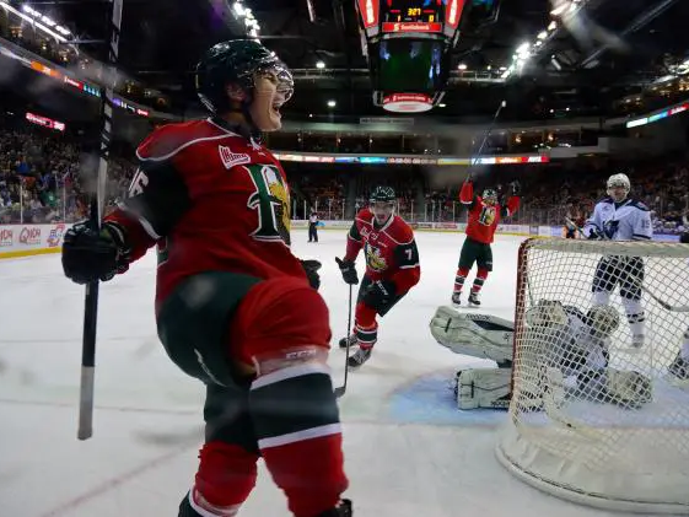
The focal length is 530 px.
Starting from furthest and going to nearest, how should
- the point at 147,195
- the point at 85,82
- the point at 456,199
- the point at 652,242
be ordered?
the point at 456,199
the point at 85,82
the point at 652,242
the point at 147,195

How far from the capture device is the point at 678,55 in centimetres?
1865

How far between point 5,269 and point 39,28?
9.69 m

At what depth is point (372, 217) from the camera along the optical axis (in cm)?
384

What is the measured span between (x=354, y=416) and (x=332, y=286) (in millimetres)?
4353

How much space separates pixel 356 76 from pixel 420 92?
12.9 meters

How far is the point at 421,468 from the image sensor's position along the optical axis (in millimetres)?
1965

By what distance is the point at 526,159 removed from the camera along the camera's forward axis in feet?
89.6

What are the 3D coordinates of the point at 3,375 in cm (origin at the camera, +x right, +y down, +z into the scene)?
(-194, 66, 298)

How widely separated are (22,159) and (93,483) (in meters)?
15.2

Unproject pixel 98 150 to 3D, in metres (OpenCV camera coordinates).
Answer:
(-0.58, -0.25, 1.24)

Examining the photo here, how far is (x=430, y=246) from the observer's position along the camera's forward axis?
13738 mm

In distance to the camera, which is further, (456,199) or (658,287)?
(456,199)

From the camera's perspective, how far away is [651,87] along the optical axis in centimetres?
2228

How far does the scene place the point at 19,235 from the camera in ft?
31.3

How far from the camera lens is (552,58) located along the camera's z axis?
20035 millimetres

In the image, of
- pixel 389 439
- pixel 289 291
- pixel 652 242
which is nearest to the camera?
pixel 289 291

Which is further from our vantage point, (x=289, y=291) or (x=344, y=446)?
(x=344, y=446)

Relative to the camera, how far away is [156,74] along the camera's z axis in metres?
21.4

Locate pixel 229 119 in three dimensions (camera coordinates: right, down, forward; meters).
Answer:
(-0.25, -0.30, 1.15)

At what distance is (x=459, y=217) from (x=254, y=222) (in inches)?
799

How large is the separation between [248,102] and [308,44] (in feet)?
62.9

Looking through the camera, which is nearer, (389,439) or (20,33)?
(389,439)
